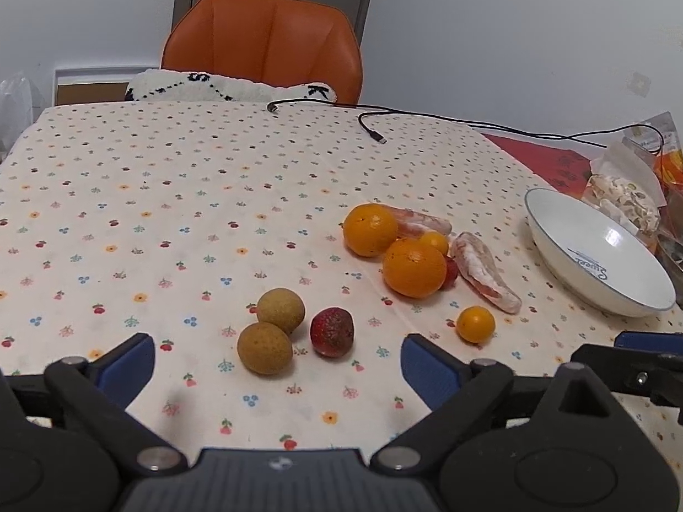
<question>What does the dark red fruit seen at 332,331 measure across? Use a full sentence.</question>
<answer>Side to side, the width of the dark red fruit seen at 332,331 is about 23 millimeters.</answer>
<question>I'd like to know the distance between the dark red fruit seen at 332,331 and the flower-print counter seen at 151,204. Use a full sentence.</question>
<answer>The Euclidean distance from the dark red fruit seen at 332,331 to the flower-print counter seen at 151,204 measures 178 millimeters.</answer>
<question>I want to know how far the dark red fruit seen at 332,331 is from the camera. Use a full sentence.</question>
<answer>The depth at the dark red fruit seen at 332,331 is 204 millimeters.</answer>
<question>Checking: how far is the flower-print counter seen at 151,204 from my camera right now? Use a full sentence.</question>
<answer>Measured from the camera, the flower-print counter seen at 151,204 is 306 millimeters away.</answer>
